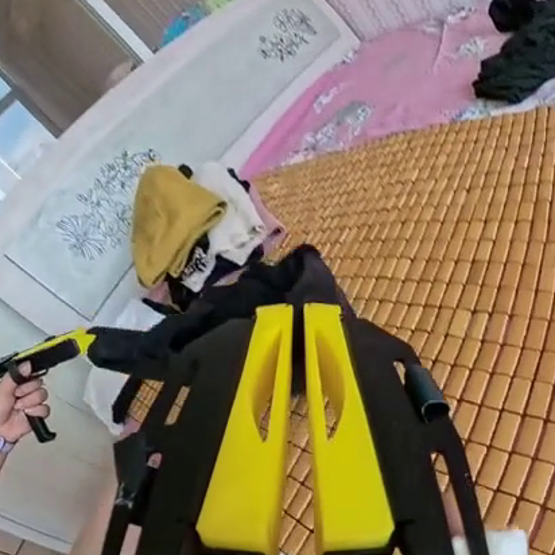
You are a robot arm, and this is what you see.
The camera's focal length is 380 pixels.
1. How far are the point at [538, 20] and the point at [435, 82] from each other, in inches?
approx. 14.9 inches
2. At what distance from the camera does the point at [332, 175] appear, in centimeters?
approx. 105.6 centimeters
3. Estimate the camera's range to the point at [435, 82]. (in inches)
approx. 41.6 inches
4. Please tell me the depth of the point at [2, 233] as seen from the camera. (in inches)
approx. 41.8 inches
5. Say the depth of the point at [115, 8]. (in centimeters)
approx. 129.9 centimeters
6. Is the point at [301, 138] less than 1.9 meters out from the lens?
yes
